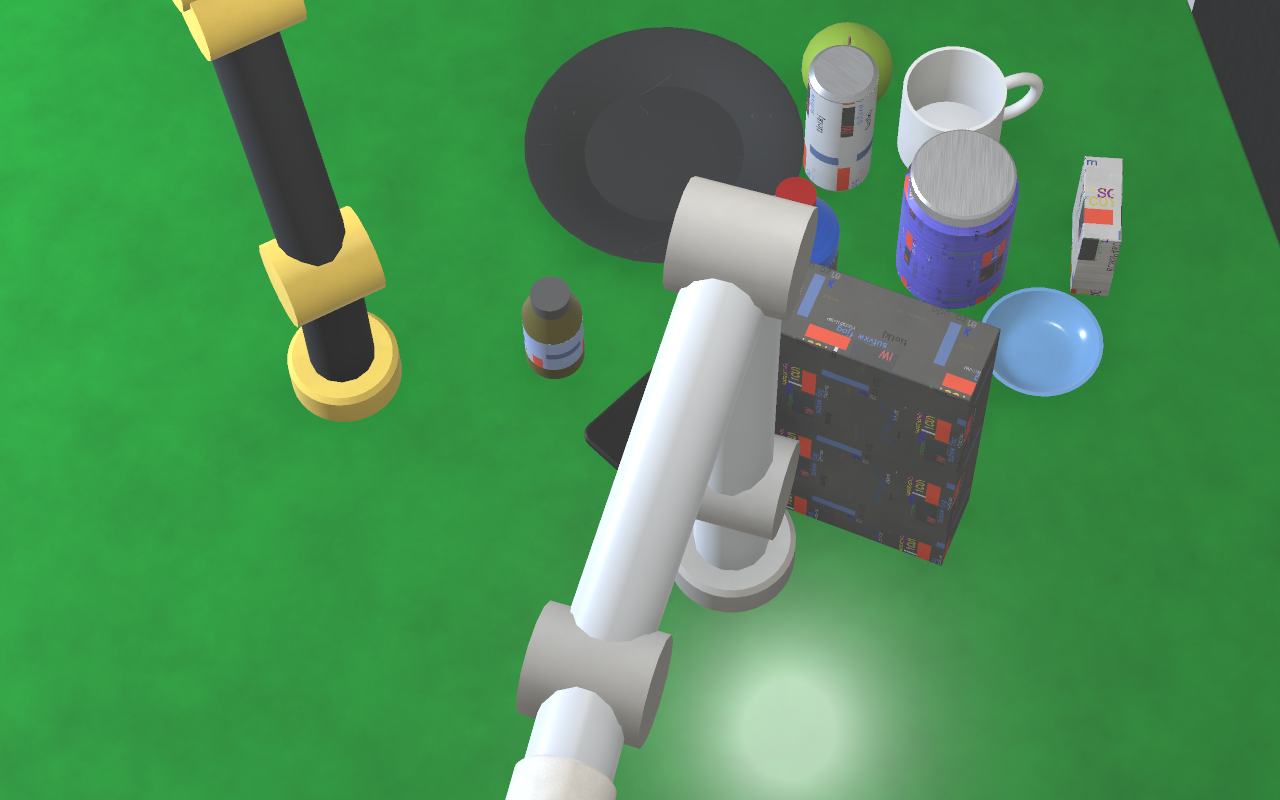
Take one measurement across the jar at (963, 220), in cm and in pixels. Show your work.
Physical span ~ 8.3 cm
Endpoints: (901, 210), (1012, 228)
Span in the image = sqrt((1012 - 901)**2 + (228 - 210)**2) = 112 px
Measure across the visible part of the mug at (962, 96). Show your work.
Physical span ~ 11.5 cm
Endpoints: (900, 114), (1037, 75)
Span in the image = sqrt((1037 - 900)**2 + (114 - 75)**2) = 142 px
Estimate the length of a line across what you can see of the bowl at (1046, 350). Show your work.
Physical span ~ 8.7 cm
Endpoints: (1033, 287), (1056, 394)
Span in the image = sqrt((1056 - 1033)**2 + (394 - 287)**2) = 109 px
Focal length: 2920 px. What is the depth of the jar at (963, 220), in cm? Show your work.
Depth = focal length * physical span / span in the image = 2920 * 8.3 / 112 = 216.4 cm
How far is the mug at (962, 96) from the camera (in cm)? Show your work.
Depth = focal length * physical span / span in the image = 2920 * 11.5 / 142 = 236.5 cm
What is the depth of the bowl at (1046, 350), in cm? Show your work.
Depth = focal length * physical span / span in the image = 2920 * 8.7 / 109 = 233.1 cm
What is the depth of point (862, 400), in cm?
198.9
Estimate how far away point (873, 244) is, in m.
2.29
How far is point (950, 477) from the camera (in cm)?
203.3
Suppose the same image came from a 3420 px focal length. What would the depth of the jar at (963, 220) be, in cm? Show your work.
Depth = focal length * physical span / span in the image = 3420 * 8.3 / 112 = 253.4 cm
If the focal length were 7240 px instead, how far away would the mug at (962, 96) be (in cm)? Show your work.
Depth = focal length * physical span / span in the image = 7240 * 11.5 / 142 = 586.3 cm
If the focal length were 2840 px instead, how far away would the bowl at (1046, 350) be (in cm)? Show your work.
Depth = focal length * physical span / span in the image = 2840 * 8.7 / 109 = 226.7 cm
